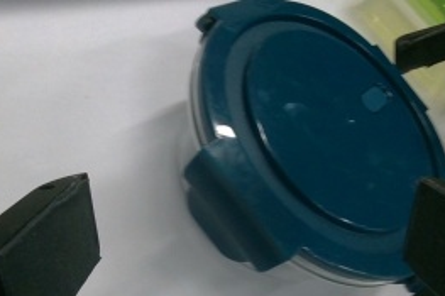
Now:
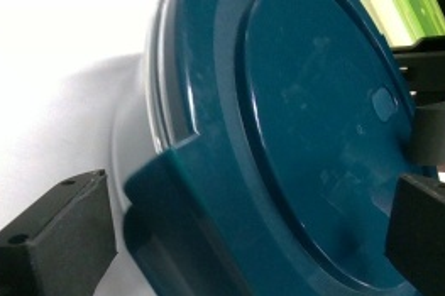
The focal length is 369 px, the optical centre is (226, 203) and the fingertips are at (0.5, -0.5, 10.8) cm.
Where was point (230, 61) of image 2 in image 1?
[239, 94]
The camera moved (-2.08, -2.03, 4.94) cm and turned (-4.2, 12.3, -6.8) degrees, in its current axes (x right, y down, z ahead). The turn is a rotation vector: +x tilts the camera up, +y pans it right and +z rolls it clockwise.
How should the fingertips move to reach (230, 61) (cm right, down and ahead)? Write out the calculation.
Match in image 1: (239, 94)
Lens distortion: small
With the camera's turn undone = (239, 94) rotated by (4.2, -12.3, 6.8) degrees = (174, 60)
Parallax in x = 174 - 230 = -56 px
Pixels from centre = 174 - 226 = -52 px
Depth = (focal length * move right - pixels from centre * move ahead) / parallax = (369 * (-2.08) - (-52) * 4.94) / (-56) = (-767.52 - (-256.88)) / (-56) = -510.64 / (-56) = 9.1 cm
Right of the camera = (x - centre x) * depth / focal length = (230 - 226) * 9.1 / 369 = 0.1 cm
Down from the camera = (y - centre y) * depth / focal length = (61 - 203) * 9.1 / 369 = -3.5 cm
Offset = (right, down, depth) - fingertips = (0.1, -3.5, 9.1) - (0.5, -0.5, 10.8) = (-0.4, -3.0, -1.7) cm
Between the fingers? no
